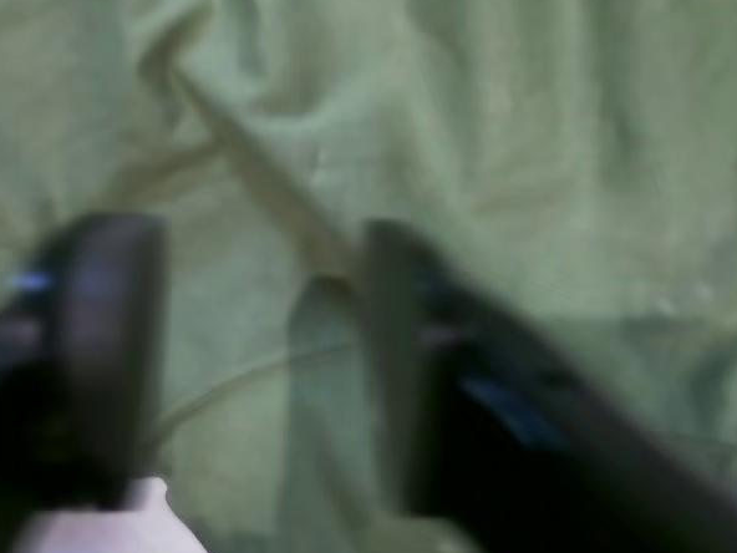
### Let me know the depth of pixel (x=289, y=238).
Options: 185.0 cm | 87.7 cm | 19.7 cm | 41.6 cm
19.7 cm

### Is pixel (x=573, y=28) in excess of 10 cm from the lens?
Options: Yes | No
Yes

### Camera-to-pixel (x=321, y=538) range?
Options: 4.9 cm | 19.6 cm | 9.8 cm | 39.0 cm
19.6 cm

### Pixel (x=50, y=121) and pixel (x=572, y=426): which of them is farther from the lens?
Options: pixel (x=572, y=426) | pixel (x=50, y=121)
pixel (x=50, y=121)

